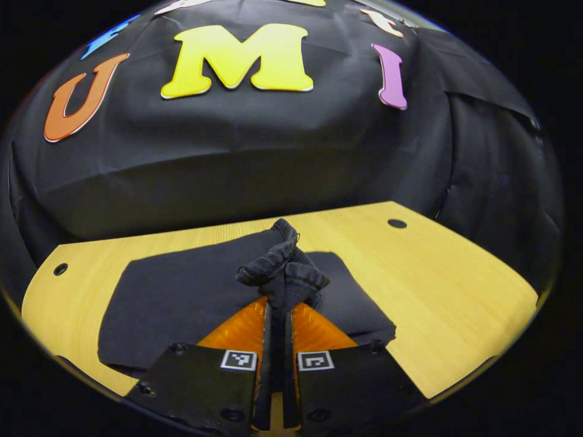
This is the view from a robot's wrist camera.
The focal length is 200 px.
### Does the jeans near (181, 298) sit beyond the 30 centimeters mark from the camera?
no

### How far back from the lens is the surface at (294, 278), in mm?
approximately 140 millimeters

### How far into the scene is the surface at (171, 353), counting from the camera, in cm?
approximately 5.2 centimeters

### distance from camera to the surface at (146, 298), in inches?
approximately 6.6 inches

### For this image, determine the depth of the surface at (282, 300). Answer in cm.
approximately 13.1 centimeters

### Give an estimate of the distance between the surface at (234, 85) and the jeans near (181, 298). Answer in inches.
approximately 16.2 inches

